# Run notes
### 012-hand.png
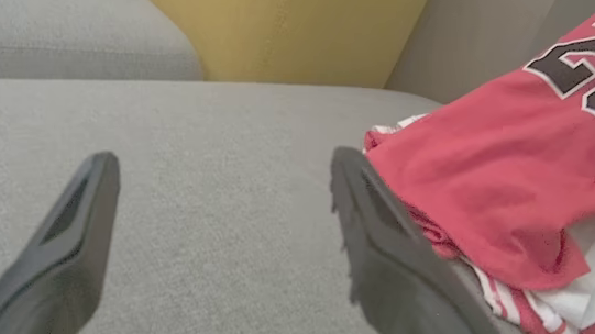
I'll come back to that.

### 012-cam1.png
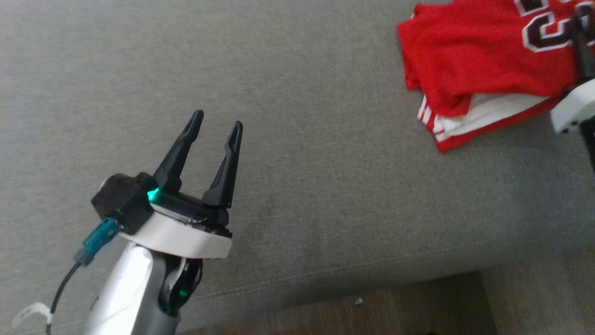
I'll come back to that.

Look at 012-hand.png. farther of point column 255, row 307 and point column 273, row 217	point column 273, row 217
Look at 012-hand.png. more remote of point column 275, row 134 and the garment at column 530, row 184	point column 275, row 134
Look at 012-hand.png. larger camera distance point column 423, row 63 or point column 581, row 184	point column 423, row 63
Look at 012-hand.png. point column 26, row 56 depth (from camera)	51.0 cm
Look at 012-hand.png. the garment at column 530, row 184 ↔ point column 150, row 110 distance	26.0 cm
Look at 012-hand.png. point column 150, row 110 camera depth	39.0 cm
